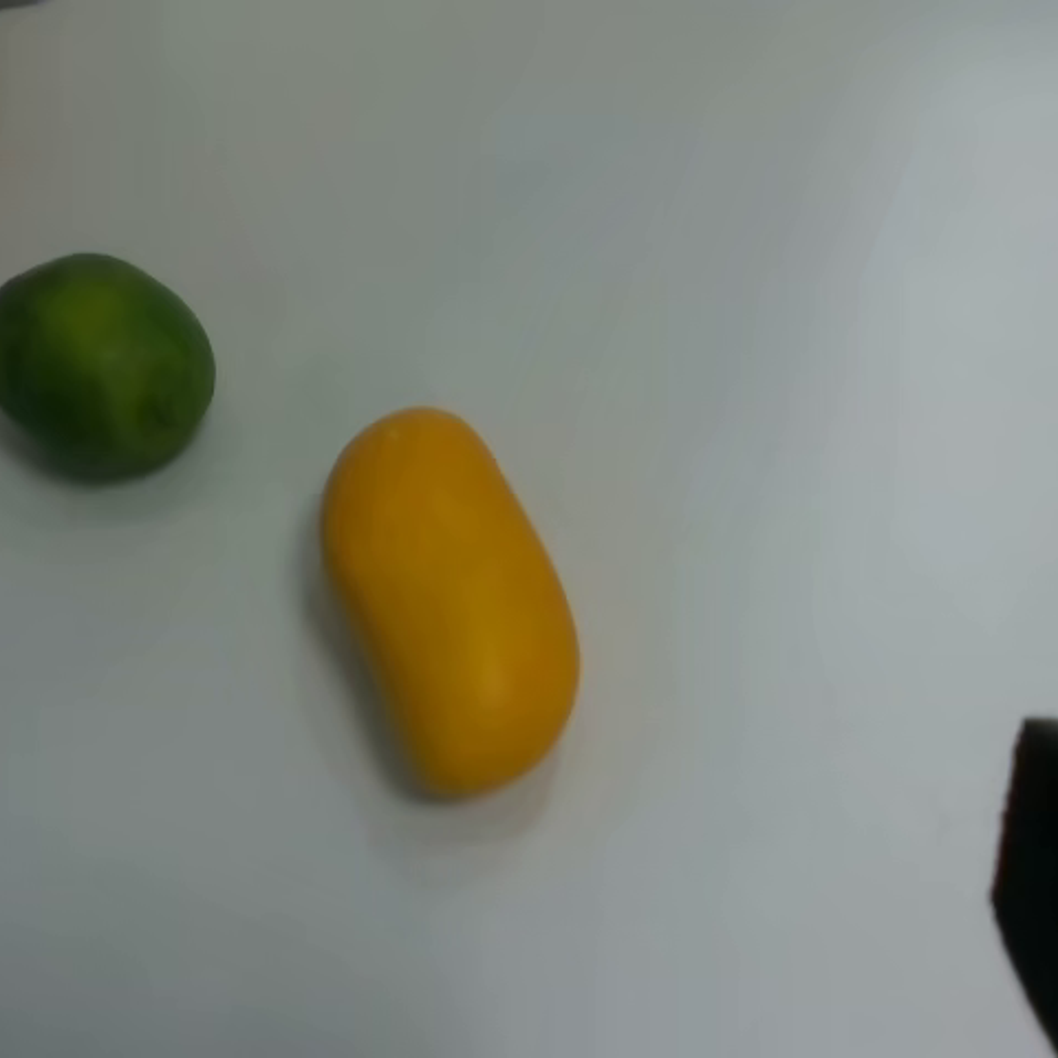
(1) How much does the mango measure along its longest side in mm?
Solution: Somewhere around 87 mm.
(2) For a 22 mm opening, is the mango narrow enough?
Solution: No.
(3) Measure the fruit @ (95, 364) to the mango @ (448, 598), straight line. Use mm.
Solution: Around 98 mm, point to point.
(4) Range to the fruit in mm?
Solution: 306 mm or so.
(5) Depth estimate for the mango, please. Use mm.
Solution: It's roughly 288 mm from the lens.
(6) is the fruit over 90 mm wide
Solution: No.
